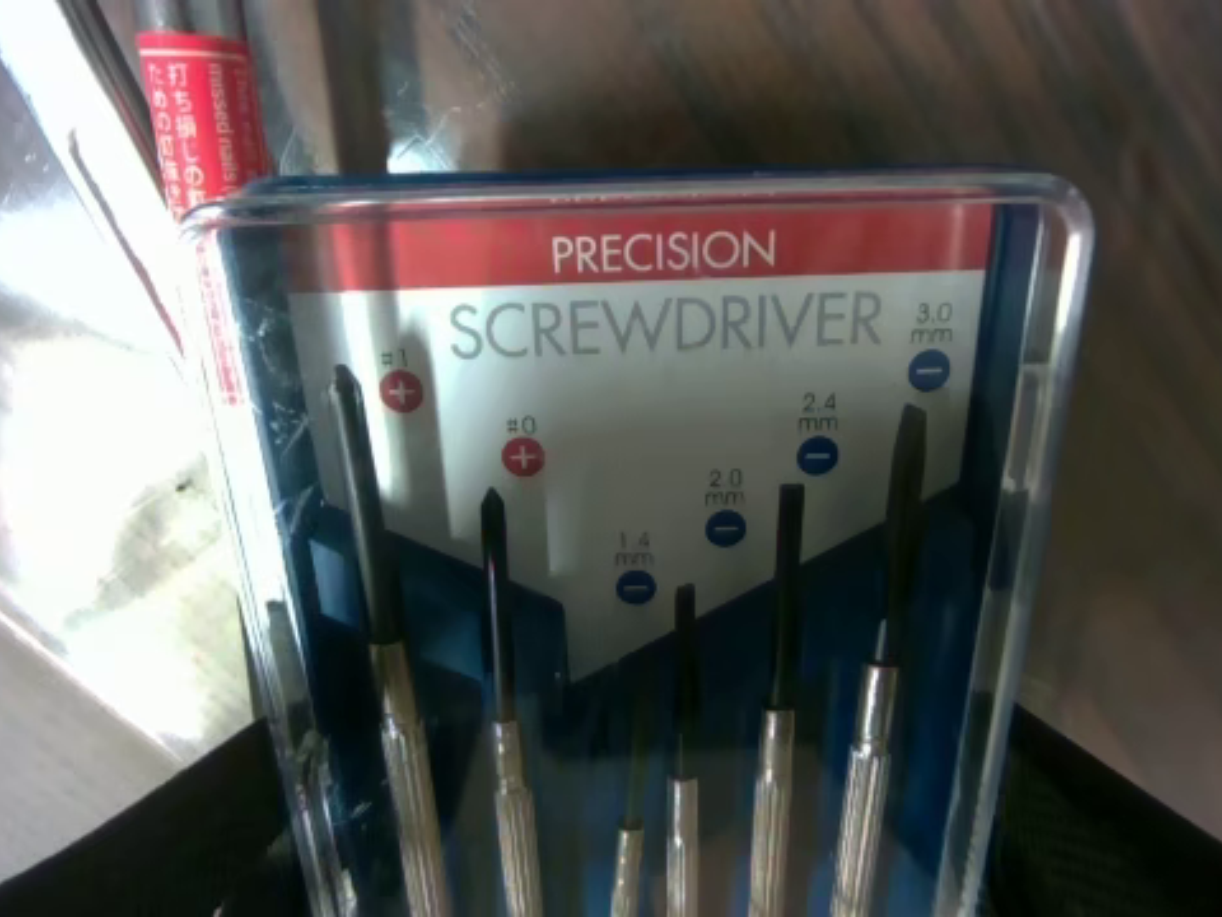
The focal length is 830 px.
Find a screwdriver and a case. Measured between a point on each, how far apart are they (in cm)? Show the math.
Screwdriver: at (403, 739), depth ≈ 7.8 cm
Case: at (640, 411), depth ≈ 7.1 cm
Offset in the image plane ≈ 3.8 cm
Depth offset = 7.8 − 7.1 = 0.7 cm
Total distance = √(offset in the image plane² + depth offset²) = √(3.8² + 0.7²) = 3.9 cm
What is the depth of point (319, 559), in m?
0.075
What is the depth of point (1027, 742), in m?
0.077
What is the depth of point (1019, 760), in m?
0.075
